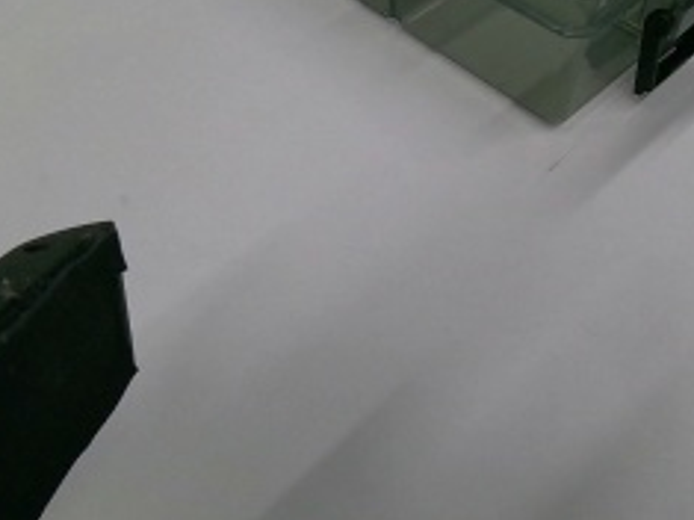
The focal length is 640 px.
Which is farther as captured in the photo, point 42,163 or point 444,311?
point 42,163

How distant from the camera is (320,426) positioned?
133 millimetres

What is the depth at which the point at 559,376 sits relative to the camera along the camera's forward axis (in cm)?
13.3

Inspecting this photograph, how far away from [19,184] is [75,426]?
4.71 inches

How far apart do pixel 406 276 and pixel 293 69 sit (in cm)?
7.9

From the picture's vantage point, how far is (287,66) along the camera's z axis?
0.631 ft

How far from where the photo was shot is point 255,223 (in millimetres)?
162

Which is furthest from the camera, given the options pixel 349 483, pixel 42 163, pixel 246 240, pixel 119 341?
pixel 42 163

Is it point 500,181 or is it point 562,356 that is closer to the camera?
point 562,356

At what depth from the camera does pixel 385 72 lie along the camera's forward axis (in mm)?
187

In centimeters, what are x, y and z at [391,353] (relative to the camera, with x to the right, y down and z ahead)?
(1.0, 2.0, 14.0)

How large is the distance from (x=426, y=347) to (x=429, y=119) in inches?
2.67

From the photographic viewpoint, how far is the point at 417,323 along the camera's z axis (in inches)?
5.63

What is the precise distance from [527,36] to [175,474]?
127 mm

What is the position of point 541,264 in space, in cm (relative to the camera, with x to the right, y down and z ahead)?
(4.6, 0.1, 14.7)

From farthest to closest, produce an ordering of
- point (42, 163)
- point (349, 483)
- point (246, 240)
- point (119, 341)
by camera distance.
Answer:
point (42, 163) → point (246, 240) → point (349, 483) → point (119, 341)

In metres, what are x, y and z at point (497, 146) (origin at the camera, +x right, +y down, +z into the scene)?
(0.040, -0.030, 0.167)

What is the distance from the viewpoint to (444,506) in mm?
122

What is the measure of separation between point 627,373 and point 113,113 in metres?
0.153

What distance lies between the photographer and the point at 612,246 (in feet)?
0.484

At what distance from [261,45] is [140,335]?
9.9cm

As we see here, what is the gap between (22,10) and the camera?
8.69 inches
